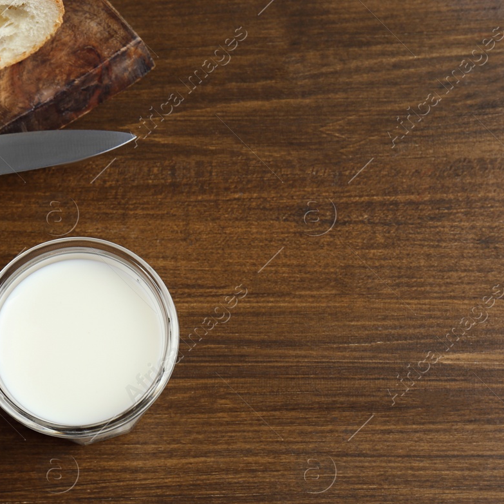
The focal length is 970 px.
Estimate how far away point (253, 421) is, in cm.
48.3
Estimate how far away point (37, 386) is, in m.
0.428
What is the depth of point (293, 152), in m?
0.495
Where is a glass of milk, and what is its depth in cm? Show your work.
Pixel: (76, 339)
Endpoints: (4, 409), (152, 269)
Apparent span = sqrt((152 - 4)^2 + (409 - 269)^2) = 204 px
Actual span: about 9.1 cm
Depth = focal length * actual span / apparent span = 970 * 9.1 / 204 = 43.3 cm
